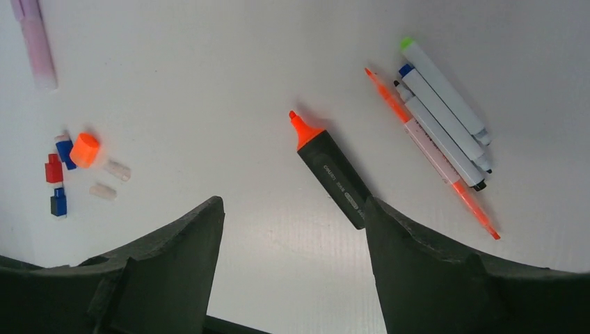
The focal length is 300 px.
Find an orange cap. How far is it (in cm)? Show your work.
Position in the image: (85, 149)
Edge pixels: (74, 145), (95, 156)
Apparent size = sqrt((95 - 74)^2 + (156 - 145)^2) = 24 px
Real size: about 2.6 cm
Depth = focal length * real size / apparent size = 300 * 2.6 / 24 = 32.5 cm
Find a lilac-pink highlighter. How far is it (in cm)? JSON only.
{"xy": [37, 50], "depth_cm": 32.7}
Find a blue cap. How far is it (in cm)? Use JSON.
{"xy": [406, 69], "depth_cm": 18.7}
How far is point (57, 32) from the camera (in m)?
0.321
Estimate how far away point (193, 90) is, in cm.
26.3
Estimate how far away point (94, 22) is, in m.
0.296
